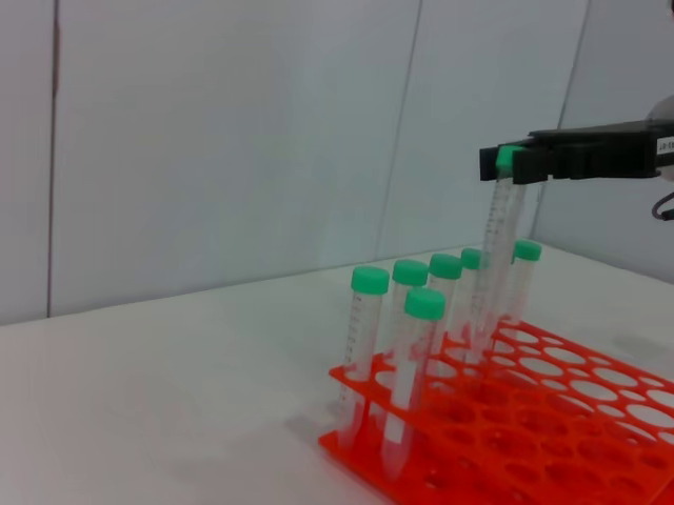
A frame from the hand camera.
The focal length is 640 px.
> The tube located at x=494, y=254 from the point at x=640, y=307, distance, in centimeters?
Roughly 47.3 cm.
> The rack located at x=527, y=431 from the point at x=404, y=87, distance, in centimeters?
Roughly 46.1 cm.
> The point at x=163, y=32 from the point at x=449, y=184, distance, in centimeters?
Roughly 45.1 cm.
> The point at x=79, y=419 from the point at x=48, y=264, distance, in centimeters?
Roughly 15.7 cm.
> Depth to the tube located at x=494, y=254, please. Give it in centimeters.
Roughly 39.0 cm.
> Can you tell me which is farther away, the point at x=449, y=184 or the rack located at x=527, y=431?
The point at x=449, y=184.
